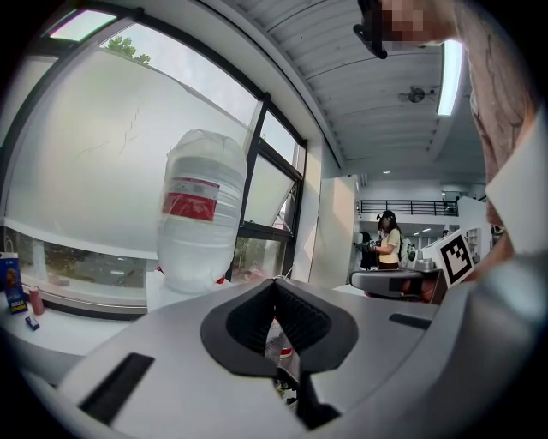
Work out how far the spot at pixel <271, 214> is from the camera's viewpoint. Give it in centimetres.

Estimated at 148.6 cm.

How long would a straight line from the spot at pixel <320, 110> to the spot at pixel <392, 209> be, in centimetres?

636.9 cm or so.

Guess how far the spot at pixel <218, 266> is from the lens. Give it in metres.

Somewhere near 0.334 m.

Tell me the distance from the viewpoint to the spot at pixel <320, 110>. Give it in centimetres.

It's roughly 139.8 cm from the lens.

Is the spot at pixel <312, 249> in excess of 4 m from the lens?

No

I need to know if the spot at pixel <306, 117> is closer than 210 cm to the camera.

Yes

